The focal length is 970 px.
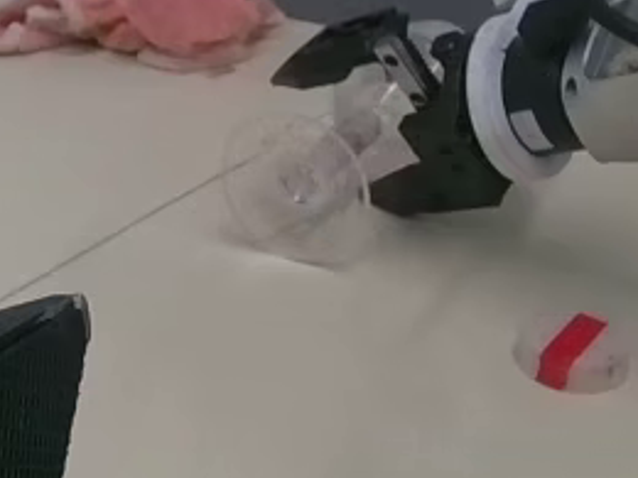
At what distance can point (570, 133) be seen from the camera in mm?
377

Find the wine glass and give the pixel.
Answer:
(298,177)

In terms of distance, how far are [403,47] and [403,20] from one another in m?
0.012

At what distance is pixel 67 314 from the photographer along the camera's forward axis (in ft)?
0.319

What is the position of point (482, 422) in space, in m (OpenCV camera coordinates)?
(0.058, 0.066, 0.345)

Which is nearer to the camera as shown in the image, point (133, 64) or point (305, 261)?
point (305, 261)

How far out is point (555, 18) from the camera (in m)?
0.363

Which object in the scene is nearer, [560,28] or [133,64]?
[560,28]

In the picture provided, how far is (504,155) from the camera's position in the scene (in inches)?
15.40

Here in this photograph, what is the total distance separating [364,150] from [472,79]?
71 mm

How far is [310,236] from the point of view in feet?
1.495

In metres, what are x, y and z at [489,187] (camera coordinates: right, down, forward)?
(0.074, -0.022, 0.421)

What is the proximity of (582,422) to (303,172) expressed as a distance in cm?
18.1

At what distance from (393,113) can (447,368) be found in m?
0.117

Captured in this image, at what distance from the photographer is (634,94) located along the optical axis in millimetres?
340

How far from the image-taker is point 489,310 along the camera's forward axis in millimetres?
404

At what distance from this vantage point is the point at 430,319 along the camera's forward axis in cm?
39.9
